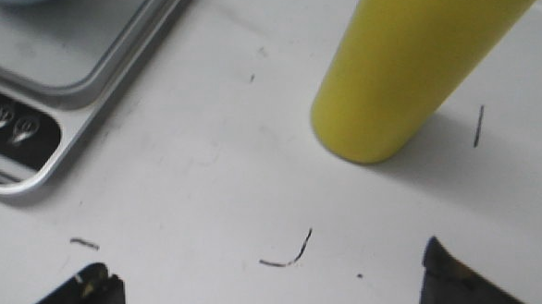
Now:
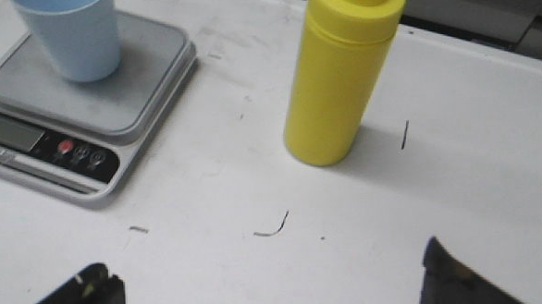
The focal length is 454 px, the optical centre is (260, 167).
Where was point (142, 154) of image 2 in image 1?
[101, 123]
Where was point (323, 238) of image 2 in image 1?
[360, 276]
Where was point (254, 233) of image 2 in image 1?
[260, 261]
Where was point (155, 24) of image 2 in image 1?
out of view
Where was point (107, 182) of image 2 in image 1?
[38, 168]
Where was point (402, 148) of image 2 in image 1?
[475, 145]
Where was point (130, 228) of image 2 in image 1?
[72, 241]
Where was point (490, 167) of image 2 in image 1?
out of view
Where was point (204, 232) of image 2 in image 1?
[185, 254]
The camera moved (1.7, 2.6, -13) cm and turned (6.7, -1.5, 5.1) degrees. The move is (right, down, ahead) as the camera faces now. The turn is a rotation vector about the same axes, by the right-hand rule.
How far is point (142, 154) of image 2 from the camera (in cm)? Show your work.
In image 1: (101, 123)
Lens distortion: small
Without the rotation = (101, 123) rotated by (-6.7, 1.5, -5.1) degrees = (114, 190)
Shift in y = 190 - 154 = 36 px
Pixels from centre = 190 - 167 = 23 px
Depth = (focal length * move down - pixels from centre * move ahead) / shift = (454 * 2.6 - 23 * (-13)) / 36 = (1180.4 - (-299)) / 36 = 1479.4 / 36 = 41.1 cm
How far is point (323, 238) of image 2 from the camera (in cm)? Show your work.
In image 1: (360, 276)
Lens distortion: small
Without the rotation = (360, 276) rotated by (-6.7, 1.5, -5.1) degrees = (388, 324)
Shift in y = 324 - 238 = 86 px
Pixels from centre = 324 - 167 = 157 px
Depth = (focal length * move down - pixels from centre * move ahead) / shift = (454 * 2.6 - 157 * (-13)) / 86 = (1180.4 - (-2041)) / 86 = 3221.4 / 86 = 37.5 cm
